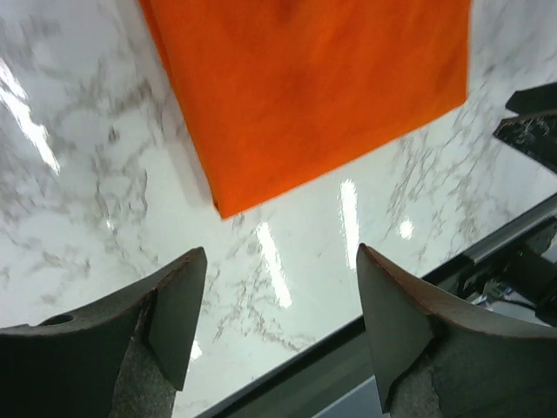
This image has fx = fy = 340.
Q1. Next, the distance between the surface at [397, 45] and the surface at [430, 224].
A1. about 21.0 cm

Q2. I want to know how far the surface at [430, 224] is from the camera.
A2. about 36.0 cm

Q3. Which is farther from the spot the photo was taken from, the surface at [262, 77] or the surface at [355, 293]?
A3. the surface at [355, 293]

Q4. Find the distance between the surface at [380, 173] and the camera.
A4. about 28.5 cm

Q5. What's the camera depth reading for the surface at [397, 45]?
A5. about 20.6 cm

